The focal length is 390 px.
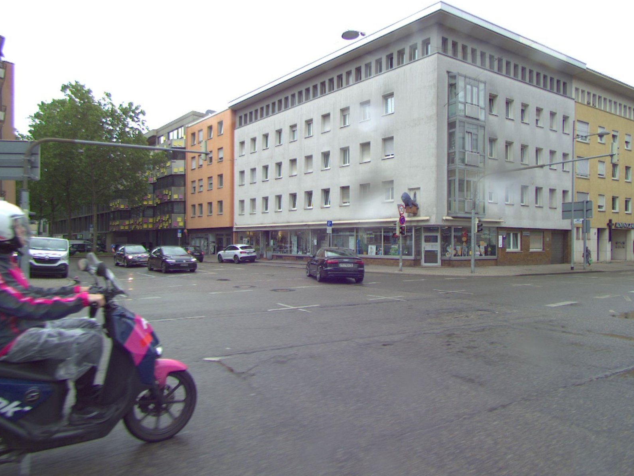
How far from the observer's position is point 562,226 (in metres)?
34.0

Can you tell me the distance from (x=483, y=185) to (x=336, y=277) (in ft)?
55.7

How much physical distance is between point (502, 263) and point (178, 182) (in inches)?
1524

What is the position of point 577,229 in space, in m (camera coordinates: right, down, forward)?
(22.40, -0.66, 34.95)

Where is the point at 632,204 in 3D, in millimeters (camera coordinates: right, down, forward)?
(31049, -3174, 40205)

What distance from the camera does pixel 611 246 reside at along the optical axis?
134ft

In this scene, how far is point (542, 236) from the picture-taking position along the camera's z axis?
3206cm

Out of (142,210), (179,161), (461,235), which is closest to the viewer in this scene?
(461,235)

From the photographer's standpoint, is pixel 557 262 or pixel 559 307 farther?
pixel 557 262

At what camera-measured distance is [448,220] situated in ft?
86.7

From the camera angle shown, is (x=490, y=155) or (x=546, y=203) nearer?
(x=490, y=155)

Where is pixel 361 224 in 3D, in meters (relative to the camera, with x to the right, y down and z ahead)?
(3.40, -0.99, 30.60)

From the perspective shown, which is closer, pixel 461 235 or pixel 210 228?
pixel 461 235

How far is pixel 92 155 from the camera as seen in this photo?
3967 cm

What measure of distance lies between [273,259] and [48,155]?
31.0 meters

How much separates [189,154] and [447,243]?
33.8 metres

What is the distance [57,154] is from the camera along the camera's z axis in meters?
41.6

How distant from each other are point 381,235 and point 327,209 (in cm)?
537

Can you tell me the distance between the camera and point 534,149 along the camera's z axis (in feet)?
104

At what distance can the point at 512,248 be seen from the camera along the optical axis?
3007 cm

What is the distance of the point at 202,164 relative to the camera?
149ft

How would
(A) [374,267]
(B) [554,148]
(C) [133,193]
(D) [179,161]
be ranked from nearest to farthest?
(A) [374,267] → (B) [554,148] → (C) [133,193] → (D) [179,161]

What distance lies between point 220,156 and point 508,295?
36.7m
